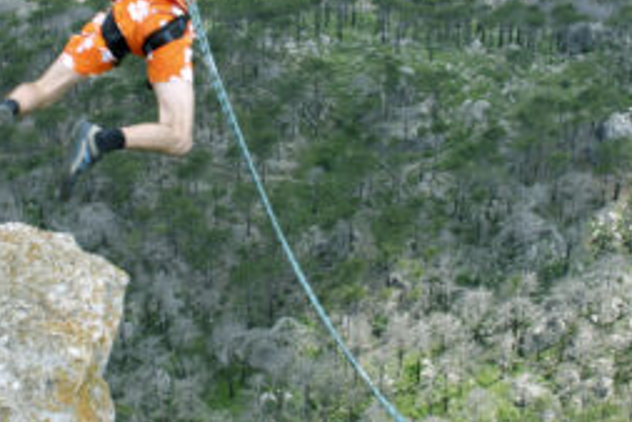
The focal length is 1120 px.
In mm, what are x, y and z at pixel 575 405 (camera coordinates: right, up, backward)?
(6280, -4675, -28051)

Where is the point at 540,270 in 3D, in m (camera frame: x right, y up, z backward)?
(6.27, -1.64, -31.95)

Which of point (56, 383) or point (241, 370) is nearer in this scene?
point (56, 383)

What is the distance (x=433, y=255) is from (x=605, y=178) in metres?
6.91

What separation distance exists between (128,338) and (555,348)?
11.0m

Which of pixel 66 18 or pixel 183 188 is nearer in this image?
pixel 183 188

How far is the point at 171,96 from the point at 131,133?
1.76ft

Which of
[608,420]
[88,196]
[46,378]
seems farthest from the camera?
[88,196]

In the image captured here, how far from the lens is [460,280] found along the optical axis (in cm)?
3167

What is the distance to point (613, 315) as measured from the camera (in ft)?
98.7

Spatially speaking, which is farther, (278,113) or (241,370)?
(278,113)

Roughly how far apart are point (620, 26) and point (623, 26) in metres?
0.10

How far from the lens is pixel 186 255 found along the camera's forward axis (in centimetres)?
3076

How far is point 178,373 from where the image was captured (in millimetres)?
28621

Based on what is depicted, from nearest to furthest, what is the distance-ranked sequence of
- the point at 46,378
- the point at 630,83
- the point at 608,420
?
the point at 46,378
the point at 608,420
the point at 630,83

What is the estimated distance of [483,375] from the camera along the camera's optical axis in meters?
29.1

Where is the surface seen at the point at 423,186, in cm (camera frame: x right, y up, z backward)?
(329, 79, -3480)

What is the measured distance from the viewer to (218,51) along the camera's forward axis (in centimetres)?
3989

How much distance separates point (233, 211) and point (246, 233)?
821 mm

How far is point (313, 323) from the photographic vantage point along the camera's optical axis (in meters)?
30.7

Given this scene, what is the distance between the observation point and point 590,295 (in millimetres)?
30799

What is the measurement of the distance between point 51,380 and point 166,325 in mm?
19740

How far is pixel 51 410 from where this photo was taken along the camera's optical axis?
972 centimetres
